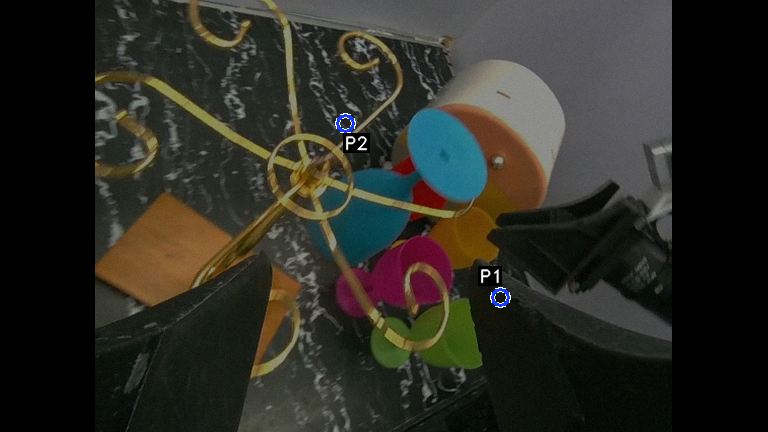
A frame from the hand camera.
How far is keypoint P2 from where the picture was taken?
699 millimetres
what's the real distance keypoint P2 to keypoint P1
624 millimetres
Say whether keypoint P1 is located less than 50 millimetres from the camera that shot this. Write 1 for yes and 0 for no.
0
